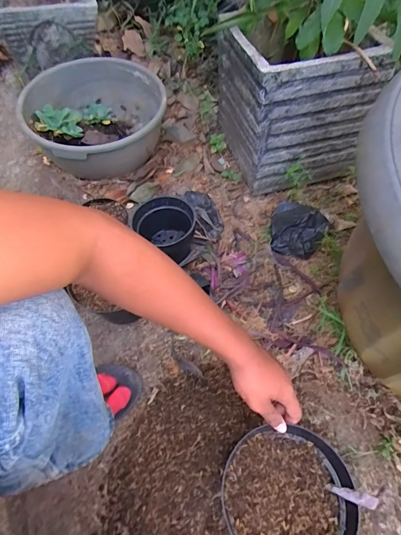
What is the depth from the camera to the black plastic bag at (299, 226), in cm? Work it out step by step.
Opposite edges: (270, 226), (328, 226)
Actual size across the line of sight ≈ 14.2 cm
Apparent size = 328 − 270 = 58 px
Focal length ≈ 360 px
Distance = focal length × actual size ÷ apparent size = 360 × 14.2 ÷ 58 = 88.1 cm
